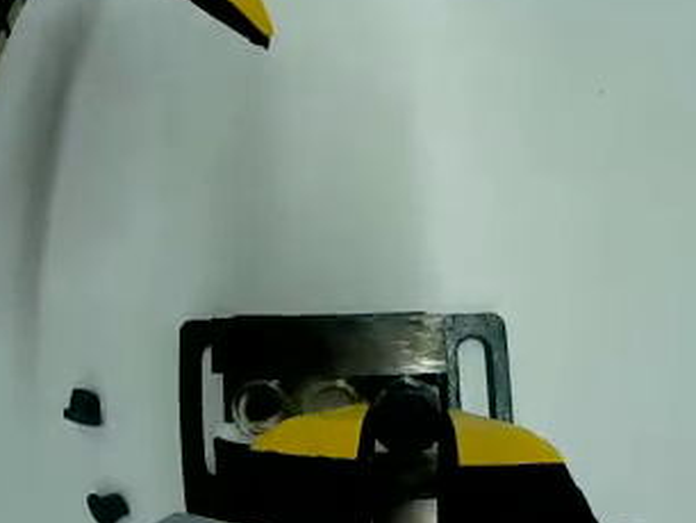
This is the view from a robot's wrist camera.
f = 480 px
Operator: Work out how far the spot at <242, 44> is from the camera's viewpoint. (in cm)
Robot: Roughly 24.1 centimeters.
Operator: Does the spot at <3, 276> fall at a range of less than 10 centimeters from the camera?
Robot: No.
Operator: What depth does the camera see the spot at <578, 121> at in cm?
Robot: Roughly 21.5 centimeters.
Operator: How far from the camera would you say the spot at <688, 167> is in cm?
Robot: Roughly 20.5 centimeters.
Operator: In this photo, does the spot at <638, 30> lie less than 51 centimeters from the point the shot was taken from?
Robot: Yes.
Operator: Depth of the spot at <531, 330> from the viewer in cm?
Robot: Roughly 19.6 centimeters.
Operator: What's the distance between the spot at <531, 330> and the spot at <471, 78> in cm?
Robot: Roughly 12.8 centimeters.
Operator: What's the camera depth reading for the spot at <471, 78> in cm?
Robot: Roughly 22.5 centimeters.
